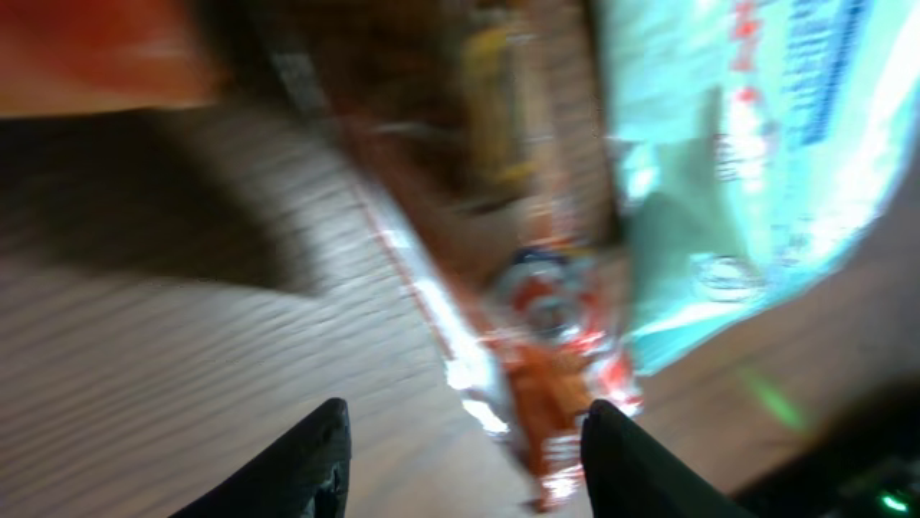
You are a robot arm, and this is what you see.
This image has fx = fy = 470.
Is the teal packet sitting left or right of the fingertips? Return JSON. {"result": "right"}
